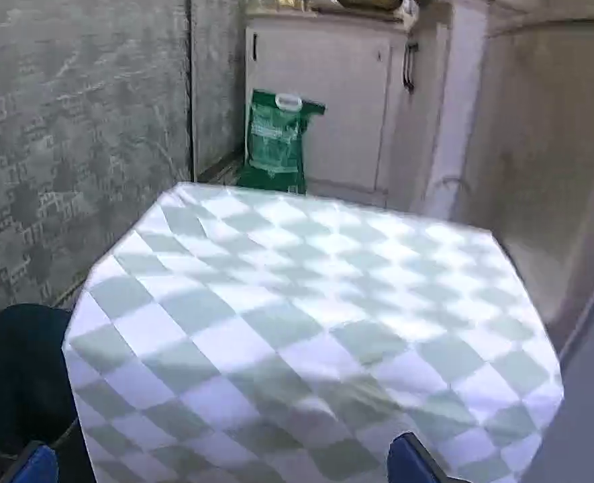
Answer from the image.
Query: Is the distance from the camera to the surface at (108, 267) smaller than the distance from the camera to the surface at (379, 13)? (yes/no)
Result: Yes.
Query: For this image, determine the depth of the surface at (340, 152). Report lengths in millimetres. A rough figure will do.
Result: 1589
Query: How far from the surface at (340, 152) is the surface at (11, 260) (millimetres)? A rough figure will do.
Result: 1263
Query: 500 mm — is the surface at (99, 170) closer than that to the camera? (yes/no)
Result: No.
